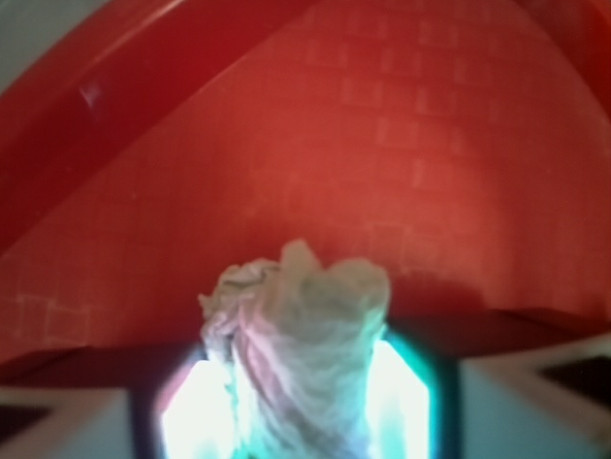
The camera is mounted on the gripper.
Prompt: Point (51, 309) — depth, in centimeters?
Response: Approximately 6.2 centimeters.

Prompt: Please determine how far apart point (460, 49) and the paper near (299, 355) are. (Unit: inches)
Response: Approximately 2.8 inches.

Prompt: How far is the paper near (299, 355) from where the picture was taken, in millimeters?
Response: Approximately 56 millimeters.

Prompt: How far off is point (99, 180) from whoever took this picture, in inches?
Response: Approximately 2.5 inches.

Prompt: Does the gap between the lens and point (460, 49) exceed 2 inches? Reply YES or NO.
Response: YES.

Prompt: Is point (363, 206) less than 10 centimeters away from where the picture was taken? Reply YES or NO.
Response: YES.

